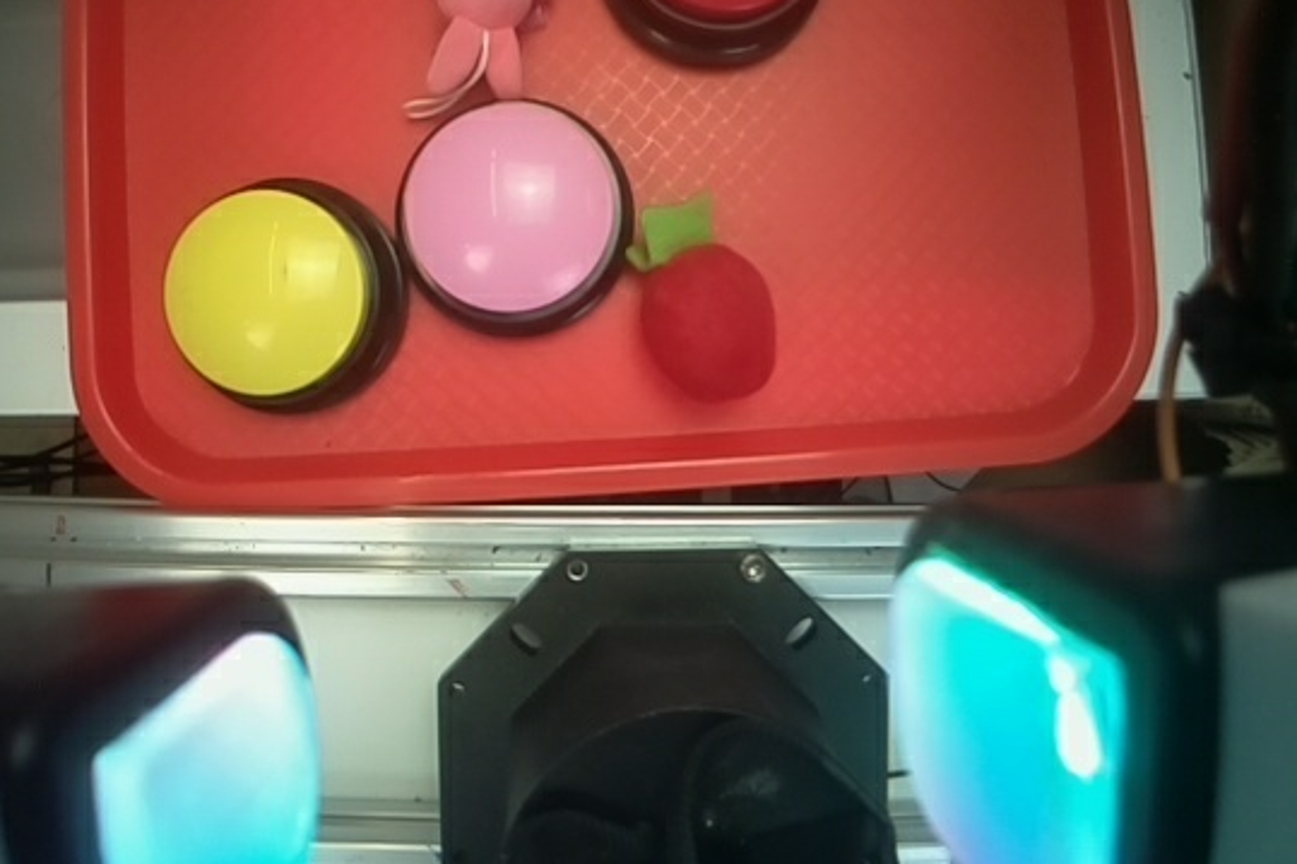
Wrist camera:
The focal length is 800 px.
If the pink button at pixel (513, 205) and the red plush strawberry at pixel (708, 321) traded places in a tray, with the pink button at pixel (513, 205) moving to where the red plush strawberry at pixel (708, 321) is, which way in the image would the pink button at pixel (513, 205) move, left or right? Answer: right
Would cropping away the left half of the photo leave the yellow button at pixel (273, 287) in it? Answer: no
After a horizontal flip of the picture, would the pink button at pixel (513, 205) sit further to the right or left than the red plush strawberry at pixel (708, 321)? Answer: right
